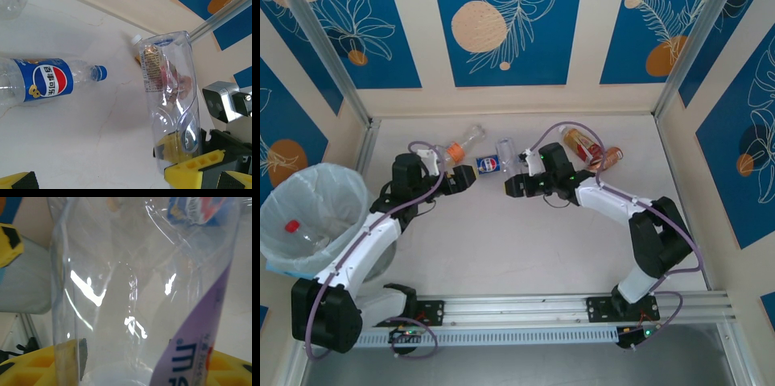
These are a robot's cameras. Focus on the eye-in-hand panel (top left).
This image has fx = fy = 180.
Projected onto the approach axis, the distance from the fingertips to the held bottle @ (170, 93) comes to 11 centimetres.
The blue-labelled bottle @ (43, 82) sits 22 centimetres from the gripper's fingertips.
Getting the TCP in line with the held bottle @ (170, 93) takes 5 centimetres right and 1 centimetre up.
